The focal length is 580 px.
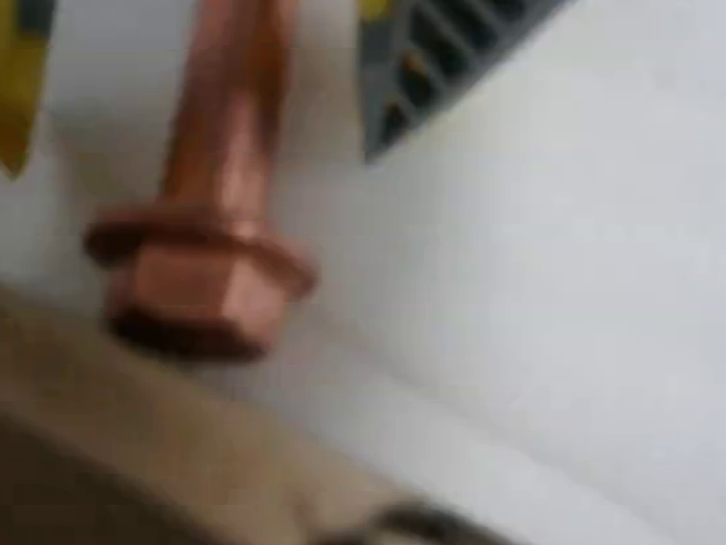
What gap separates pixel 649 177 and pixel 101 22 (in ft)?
0.407

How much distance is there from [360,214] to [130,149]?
5.1 cm

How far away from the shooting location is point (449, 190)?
0.430 ft

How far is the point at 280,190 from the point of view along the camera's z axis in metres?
0.126

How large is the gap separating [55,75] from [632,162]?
12.7cm

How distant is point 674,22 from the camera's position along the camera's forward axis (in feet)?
0.440

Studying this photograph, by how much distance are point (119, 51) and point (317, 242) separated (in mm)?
58

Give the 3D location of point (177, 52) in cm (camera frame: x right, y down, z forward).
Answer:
(-3.9, -4.6, 12.3)

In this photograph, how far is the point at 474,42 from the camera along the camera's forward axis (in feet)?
0.269

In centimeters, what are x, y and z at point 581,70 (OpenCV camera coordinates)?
(4.9, -4.5, 13.3)

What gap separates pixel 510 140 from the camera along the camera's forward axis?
0.132 metres

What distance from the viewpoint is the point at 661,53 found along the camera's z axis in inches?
5.28

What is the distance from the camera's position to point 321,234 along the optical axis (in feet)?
0.417

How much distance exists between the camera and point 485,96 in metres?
0.131

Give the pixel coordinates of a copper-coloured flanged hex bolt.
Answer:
(196, 282)
